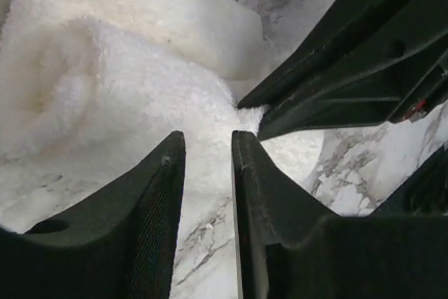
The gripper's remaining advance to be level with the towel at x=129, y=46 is 1.7 inches.
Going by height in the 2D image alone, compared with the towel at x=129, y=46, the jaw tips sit lower.
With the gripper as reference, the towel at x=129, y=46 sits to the left.
